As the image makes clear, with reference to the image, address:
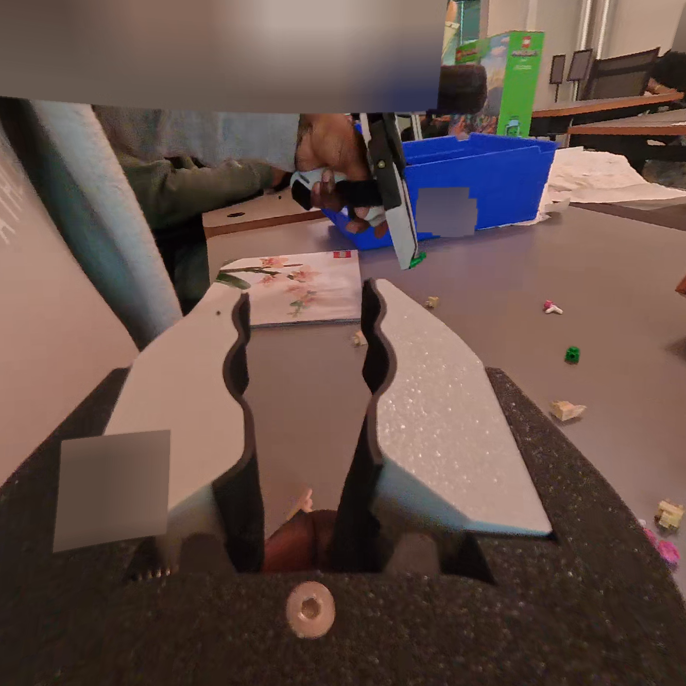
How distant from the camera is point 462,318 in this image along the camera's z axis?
369mm

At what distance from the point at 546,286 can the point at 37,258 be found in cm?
41.3

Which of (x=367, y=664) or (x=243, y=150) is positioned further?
(x=243, y=150)

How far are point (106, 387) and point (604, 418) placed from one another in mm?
261

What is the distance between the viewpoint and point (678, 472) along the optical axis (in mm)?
217

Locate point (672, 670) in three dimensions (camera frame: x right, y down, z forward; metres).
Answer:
(0.038, 0.038, 0.053)

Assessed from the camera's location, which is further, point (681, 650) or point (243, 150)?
point (243, 150)

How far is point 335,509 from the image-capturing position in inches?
8.16

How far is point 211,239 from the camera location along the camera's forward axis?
0.672 m

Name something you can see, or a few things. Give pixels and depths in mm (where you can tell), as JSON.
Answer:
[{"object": "blue bin", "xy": [477, 182]}, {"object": "table", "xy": [514, 337], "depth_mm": 335}, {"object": "booklet", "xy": [300, 289], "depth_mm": 450}]

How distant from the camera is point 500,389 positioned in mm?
90

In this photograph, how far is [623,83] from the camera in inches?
106.47

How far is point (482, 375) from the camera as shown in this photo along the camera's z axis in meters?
0.094

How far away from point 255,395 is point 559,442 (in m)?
0.237

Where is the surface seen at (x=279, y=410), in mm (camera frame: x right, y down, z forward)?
(-43, 44, 275)

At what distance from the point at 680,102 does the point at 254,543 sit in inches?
126.86

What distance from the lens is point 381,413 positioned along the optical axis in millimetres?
83
